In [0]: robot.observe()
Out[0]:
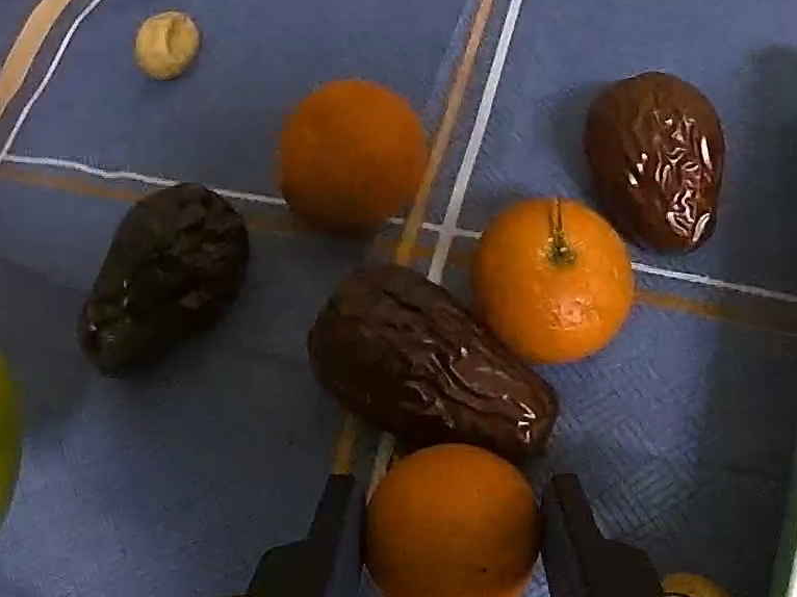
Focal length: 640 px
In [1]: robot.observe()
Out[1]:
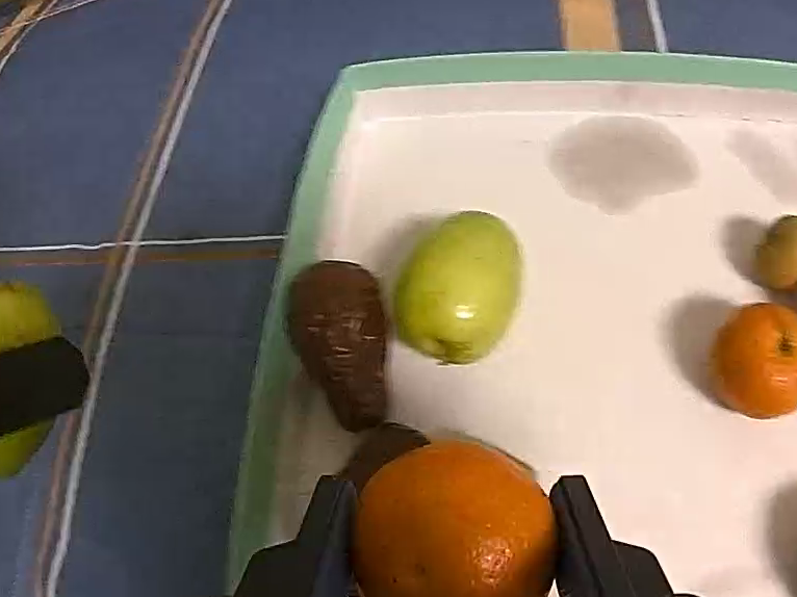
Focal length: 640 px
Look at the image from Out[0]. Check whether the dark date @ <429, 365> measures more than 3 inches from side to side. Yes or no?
No
